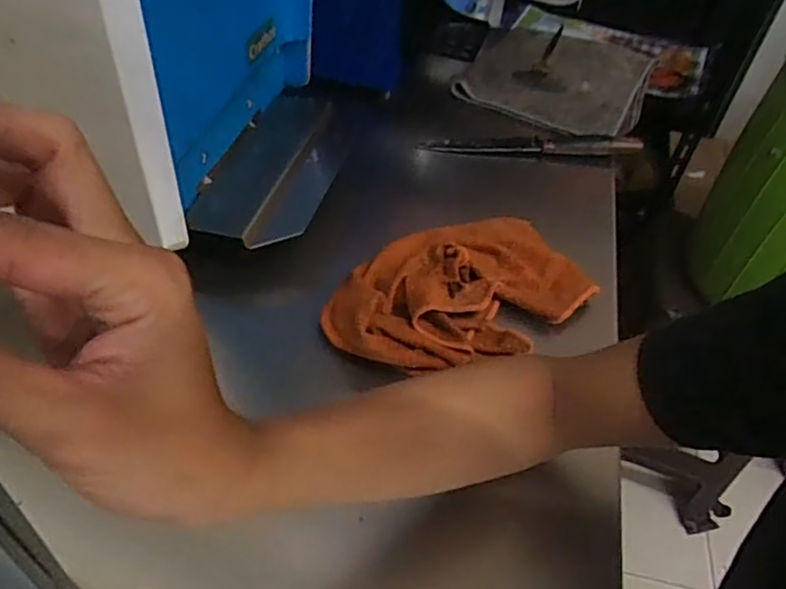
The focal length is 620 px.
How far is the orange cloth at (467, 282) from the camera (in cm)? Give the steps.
Edge pixels: (319, 324), (584, 271)
Real size parallel to the image plane ~ 20.9 cm
Size in pixels = sqrt((584 - 319)**2 + (324 - 271)**2) = 270 px
Distance from the camera = focal length * real size / size in pixels = 620 * 20.9 / 270 = 48.0 cm
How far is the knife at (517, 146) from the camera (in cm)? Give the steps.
Edge pixels: (418, 145), (643, 145)
Real size parallel to the image plane ~ 24.0 cm
Size in pixels = 643 - 418 = 225 px
Distance from the camera = focal length * real size / size in pixels = 620 * 24.0 / 225 = 66.1 cm
